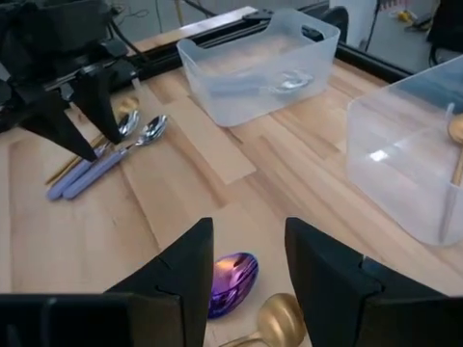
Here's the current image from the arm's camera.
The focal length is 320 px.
When a scanner sweeps this picture from top to bottom, does it reach the gold spoon at (281,327) earlier than the silver spoon at (152,131)?
[1] no
[2] yes
1
If the purple spoon at (236,266) were moved slightly leftward in the frame, would it get farther from the silver spoon at (152,131) in the image?
[1] yes
[2] no
2
From the camera's angle, does the gold spoon at (281,327) head right if it's pushed away from the silver spoon at (152,131)?
[1] no
[2] yes
2
At a constant speed, which of the gold spoon at (281,327) or the silver spoon at (152,131) would the camera reach later if heading straight for it?
[1] the gold spoon
[2] the silver spoon
2
